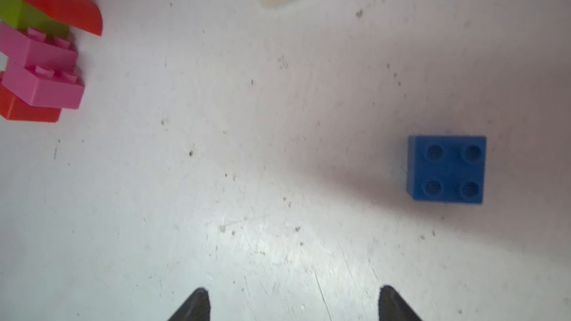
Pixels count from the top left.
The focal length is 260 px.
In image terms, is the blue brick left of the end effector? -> no
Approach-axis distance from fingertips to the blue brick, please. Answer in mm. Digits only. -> 49
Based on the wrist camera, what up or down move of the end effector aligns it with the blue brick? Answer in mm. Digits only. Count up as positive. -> 26
